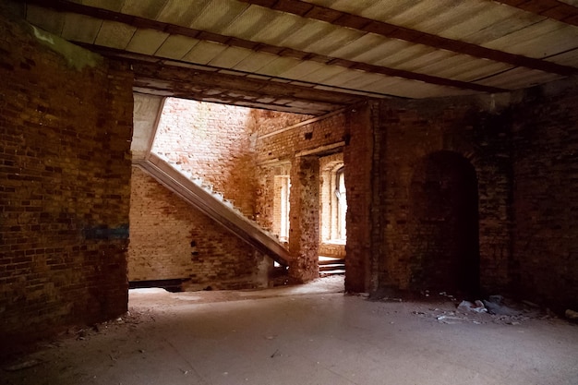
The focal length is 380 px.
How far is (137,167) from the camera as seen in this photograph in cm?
1127

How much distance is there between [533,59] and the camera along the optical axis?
5191mm

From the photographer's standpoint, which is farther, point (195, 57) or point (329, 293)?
point (329, 293)

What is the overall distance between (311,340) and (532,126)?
5.15 metres

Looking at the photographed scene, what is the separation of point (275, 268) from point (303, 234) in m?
2.75

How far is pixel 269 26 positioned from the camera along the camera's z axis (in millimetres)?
4367

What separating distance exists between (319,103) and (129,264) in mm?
7528

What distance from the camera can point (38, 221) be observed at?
4.44 m

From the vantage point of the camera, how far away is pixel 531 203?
253 inches

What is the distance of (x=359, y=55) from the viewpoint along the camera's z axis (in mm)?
5160

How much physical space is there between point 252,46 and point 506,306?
5.61m

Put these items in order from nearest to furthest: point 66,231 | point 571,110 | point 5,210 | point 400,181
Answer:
point 5,210, point 66,231, point 571,110, point 400,181

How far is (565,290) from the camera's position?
5.91 m

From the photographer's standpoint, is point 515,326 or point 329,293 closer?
point 515,326

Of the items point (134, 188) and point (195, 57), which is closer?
point (195, 57)

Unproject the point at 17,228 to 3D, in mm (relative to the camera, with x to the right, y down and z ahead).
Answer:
(-2994, 396, 4203)

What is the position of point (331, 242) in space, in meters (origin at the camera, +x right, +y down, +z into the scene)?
(1.57, 1.82, 13.92)

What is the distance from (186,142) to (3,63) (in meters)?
8.64

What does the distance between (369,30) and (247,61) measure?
1.92m

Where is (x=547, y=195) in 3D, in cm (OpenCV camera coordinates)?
(420, 5, 621)

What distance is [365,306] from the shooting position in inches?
257

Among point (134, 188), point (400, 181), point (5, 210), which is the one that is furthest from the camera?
point (134, 188)

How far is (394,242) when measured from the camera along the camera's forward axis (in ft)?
23.8
